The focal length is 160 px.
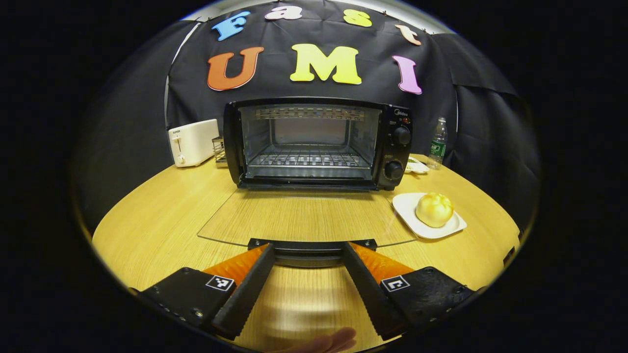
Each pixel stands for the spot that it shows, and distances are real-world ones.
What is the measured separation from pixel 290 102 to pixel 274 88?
494 millimetres

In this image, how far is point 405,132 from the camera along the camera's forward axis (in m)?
0.21

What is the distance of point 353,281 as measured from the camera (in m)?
0.10

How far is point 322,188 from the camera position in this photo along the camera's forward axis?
0.28m

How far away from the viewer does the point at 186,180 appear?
0.32 metres

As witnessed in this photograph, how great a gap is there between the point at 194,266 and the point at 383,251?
0.24 metres

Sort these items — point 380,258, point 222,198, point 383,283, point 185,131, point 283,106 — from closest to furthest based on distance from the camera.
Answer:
point 383,283 → point 380,258 → point 283,106 → point 222,198 → point 185,131

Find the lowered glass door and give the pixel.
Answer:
[304, 217]

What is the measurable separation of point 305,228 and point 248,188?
0.14 metres

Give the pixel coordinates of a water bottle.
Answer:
[436, 142]

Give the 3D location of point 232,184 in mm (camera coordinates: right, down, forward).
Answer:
(-176, 11, 315)

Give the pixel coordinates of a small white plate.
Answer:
[409,217]

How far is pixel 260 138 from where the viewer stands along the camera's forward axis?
340 millimetres

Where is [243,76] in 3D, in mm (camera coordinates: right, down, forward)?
(-315, -538, 514)

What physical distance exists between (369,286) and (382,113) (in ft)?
0.83

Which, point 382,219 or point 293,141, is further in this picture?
point 293,141

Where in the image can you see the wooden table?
[162, 211]

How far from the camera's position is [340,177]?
0.918ft

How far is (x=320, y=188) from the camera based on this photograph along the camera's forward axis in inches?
10.99

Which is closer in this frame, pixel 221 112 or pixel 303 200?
pixel 303 200

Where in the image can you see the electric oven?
(319, 142)

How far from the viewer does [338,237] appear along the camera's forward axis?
0.19 metres

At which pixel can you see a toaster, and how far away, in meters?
(192, 142), 0.359 meters
